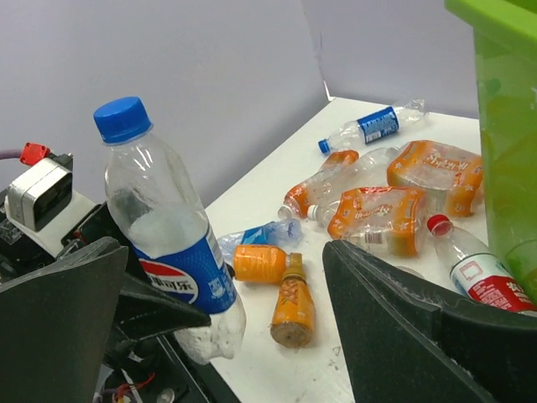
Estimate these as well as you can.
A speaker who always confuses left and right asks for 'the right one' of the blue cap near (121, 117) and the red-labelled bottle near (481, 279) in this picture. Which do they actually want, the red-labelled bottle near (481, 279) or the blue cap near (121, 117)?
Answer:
the blue cap
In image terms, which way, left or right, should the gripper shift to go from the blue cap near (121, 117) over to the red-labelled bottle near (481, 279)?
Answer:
right
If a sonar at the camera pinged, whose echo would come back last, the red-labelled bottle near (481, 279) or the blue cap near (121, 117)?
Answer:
the red-labelled bottle
